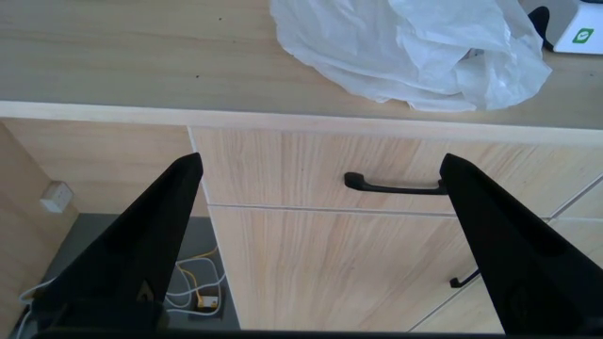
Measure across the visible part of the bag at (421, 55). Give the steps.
Actual size ≈ 24.8 cm
Endpoints: (292, 55), (542, 55)
Size in pixels = 542 - 292 = 250 px
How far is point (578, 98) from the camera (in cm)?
32.7
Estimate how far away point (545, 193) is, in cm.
36.8
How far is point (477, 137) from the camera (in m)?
0.31
